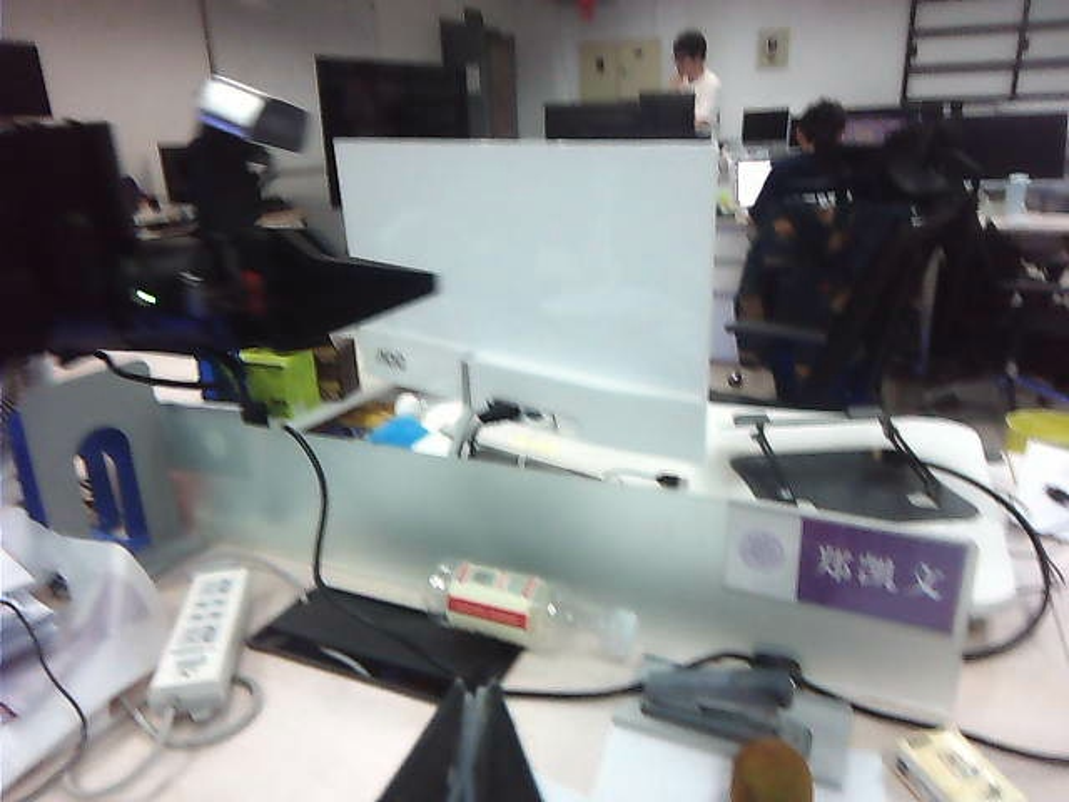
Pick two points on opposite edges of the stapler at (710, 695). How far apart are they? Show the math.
Real span ≈ 11.4 cm
Endpoints: (645, 682), (787, 712)
Apparent span = √((787 - 645)² + (712 - 682)²) = 145 px
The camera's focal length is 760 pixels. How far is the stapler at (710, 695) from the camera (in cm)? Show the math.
Distance from the camera = focal length · real span / apparent span = 760 · 11.4 / 145 = 59.8 cm
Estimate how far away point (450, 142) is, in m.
0.849
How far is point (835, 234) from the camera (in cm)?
282.0
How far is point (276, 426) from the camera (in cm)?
84.9
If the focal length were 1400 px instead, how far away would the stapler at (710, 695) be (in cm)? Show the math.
Distance from the camera = focal length · real span / apparent span = 1400 · 11.4 / 145 = 110.1 cm
